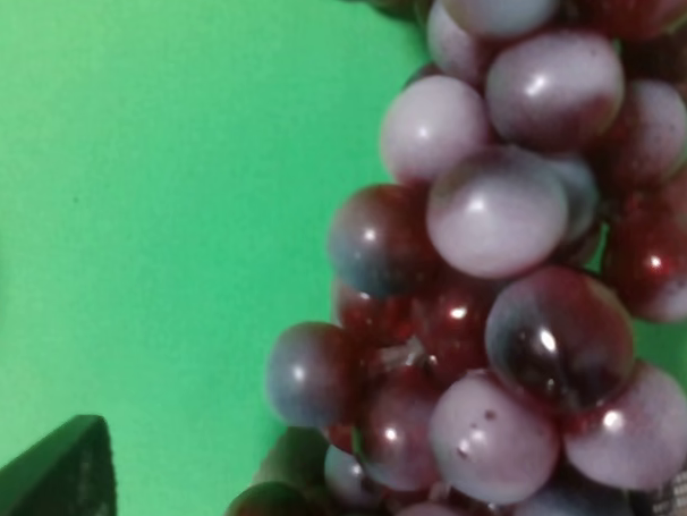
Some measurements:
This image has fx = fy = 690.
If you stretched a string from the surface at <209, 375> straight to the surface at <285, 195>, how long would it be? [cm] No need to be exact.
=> 5 centimetres
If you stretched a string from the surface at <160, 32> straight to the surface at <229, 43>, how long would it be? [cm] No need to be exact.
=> 2 centimetres
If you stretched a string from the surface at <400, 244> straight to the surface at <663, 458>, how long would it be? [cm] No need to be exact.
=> 5 centimetres
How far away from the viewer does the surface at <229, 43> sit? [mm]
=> 179 millimetres
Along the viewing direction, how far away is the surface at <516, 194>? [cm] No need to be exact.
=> 11 centimetres
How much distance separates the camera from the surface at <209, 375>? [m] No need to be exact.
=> 0.19 metres
